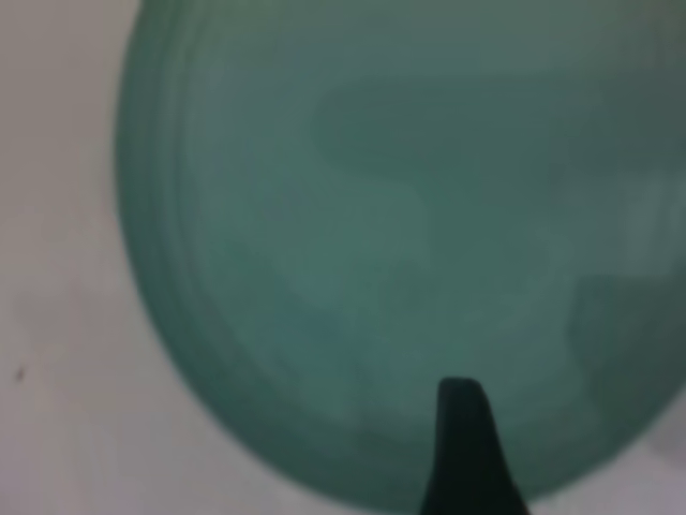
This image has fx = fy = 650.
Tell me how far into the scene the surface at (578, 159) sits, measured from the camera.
19.3 centimeters
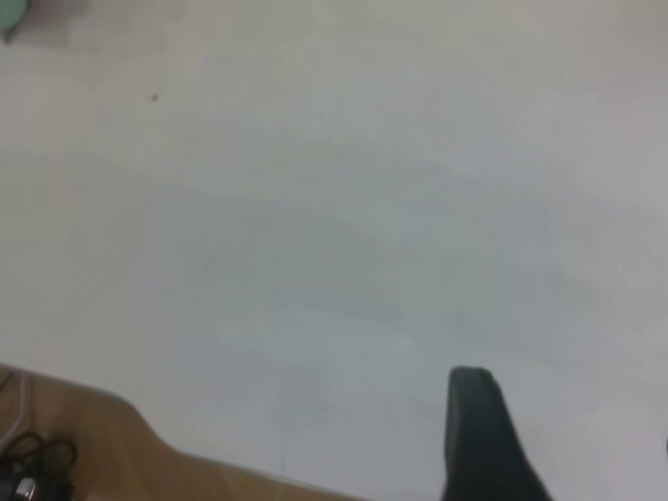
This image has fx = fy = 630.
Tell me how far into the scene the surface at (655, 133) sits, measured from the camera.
53.0 centimeters
